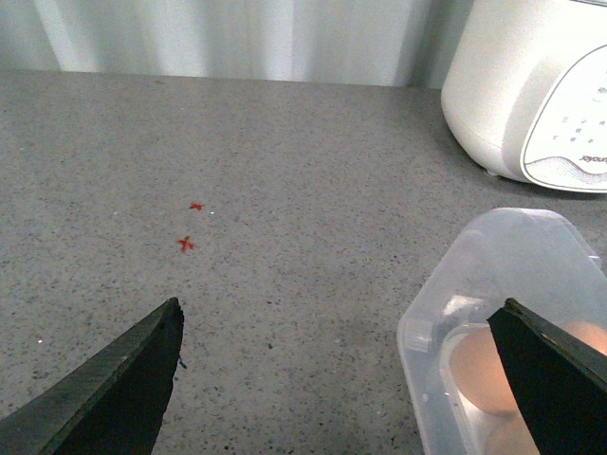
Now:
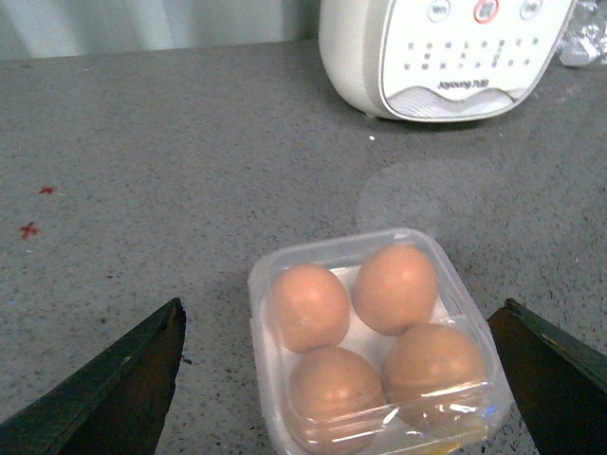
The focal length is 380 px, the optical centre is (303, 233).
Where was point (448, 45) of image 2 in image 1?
[602, 123]
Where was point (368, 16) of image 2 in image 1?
[525, 86]
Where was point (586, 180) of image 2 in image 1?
out of view
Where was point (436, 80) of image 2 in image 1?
[580, 153]
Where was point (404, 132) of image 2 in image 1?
[527, 194]
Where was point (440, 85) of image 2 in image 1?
[582, 158]
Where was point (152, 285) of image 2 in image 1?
[311, 317]
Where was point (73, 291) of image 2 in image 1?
[237, 311]
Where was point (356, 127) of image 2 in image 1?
[479, 183]
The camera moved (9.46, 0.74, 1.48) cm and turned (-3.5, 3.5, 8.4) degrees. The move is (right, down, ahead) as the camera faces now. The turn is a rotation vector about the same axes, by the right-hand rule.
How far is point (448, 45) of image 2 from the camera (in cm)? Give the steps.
Same point in image 1: (602, 123)
Lens distortion: small
With the camera's turn undone = (602, 123) rotated by (3.5, -3.5, -8.4) degrees = (552, 63)
Shift in x = 552 − 448 = 104 px
Pixels from centre = 552 − 303 = 249 px
Depth = (focal length × move right − pixels from centre × move ahead) / shift = (380 × 9.46 − 249 × 1.48) / 104 = (3594.8 − 368.52) / 104 = 3226.28 / 104 = 31.0 cm
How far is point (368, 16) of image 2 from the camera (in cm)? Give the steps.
Same point in image 1: (525, 86)
Lens distortion: small
With the camera's turn undone = (525, 86) rotated by (3.5, -3.5, -8.4) degrees = (476, 34)
Shift in x = 476 − 368 = 108 px
Pixels from centre = 476 − 303 = 173 px
Depth = (focal length × move right − pixels from centre × move ahead) / shift = (380 × 9.46 − 173 × 1.48) / 108 = (3594.8 − 256.04) / 108 = 3338.76 / 108 = 30.9 cm
